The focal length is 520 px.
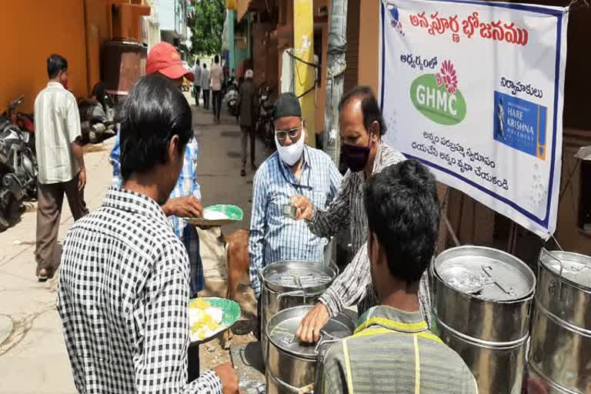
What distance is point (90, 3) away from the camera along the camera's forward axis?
14711 millimetres

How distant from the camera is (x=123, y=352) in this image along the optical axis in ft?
4.15

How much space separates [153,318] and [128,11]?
19.6 meters

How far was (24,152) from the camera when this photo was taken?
25.3 feet

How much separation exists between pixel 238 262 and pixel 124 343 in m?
3.02

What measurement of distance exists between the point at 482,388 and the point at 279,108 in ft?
6.07

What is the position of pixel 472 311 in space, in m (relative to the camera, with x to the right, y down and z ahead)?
(0.73, 0.47, 2.11)

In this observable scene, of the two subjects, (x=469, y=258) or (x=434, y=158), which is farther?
(x=434, y=158)

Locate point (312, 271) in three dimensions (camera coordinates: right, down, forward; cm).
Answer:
(9, 39, 270)

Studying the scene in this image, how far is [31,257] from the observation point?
5.78 metres

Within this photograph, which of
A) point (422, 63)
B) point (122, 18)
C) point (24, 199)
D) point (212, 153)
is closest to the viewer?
point (422, 63)

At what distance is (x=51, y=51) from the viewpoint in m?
11.6

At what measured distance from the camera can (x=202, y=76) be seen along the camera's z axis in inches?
823

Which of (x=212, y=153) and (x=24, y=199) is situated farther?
(x=212, y=153)

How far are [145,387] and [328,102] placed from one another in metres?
2.90

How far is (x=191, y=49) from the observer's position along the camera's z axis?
50.6m

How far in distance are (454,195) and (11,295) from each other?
4249mm

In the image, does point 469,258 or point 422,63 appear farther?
point 422,63

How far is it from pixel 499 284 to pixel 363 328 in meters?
1.27

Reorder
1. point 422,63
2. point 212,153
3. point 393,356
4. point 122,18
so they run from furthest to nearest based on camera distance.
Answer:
point 122,18
point 212,153
point 422,63
point 393,356

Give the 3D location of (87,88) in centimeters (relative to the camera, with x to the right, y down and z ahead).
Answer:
(-588, -308, 1456)

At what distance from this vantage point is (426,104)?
327cm

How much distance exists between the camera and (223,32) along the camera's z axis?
1473 inches
